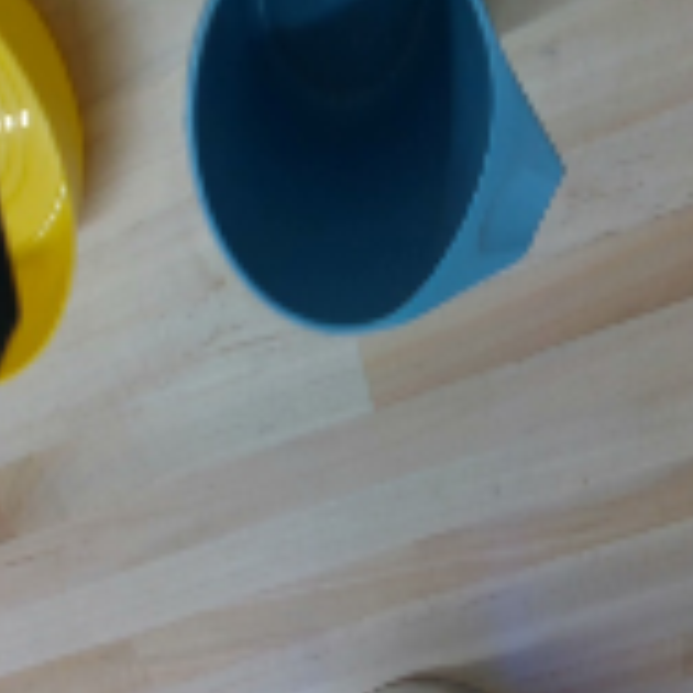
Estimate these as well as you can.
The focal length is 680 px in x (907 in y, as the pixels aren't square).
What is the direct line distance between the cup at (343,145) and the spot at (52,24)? About 0.12 metres.
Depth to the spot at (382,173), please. About 0.24 metres.
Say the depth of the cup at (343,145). About 0.26 metres.
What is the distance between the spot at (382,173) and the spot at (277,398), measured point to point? About 0.12 metres.
